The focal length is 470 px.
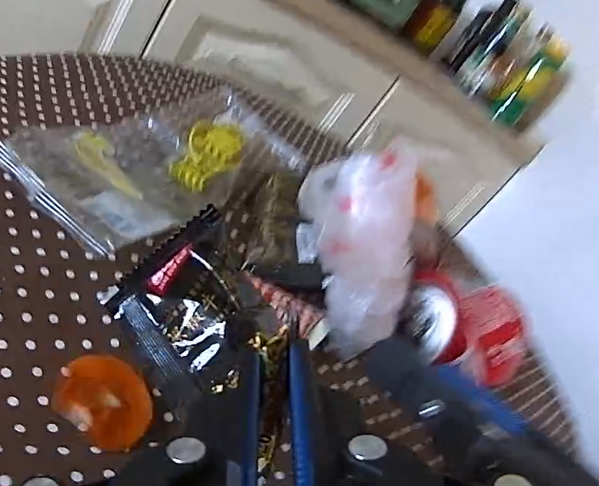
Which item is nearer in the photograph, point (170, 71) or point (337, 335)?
point (337, 335)

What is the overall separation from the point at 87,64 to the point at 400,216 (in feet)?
0.827

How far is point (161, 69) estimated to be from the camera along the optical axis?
14.60 inches

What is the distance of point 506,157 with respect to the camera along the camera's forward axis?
0.954m

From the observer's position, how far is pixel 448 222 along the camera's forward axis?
3.496 feet

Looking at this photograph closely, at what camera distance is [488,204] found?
1043 millimetres

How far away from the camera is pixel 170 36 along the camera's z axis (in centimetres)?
64.5

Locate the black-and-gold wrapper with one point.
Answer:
[194,320]

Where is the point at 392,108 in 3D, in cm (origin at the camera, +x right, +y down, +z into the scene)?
(17.0, -24.2, 81.7)

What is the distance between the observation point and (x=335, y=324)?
0.787 ft

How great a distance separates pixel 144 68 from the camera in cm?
35.6

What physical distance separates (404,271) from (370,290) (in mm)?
28

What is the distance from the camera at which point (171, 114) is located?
291 millimetres

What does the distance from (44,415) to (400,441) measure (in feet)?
0.580

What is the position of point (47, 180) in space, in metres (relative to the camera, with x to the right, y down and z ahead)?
(-0.123, -0.031, 0.207)

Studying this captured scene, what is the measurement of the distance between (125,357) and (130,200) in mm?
81

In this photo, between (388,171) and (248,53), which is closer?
(388,171)

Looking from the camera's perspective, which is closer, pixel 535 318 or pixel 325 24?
pixel 325 24
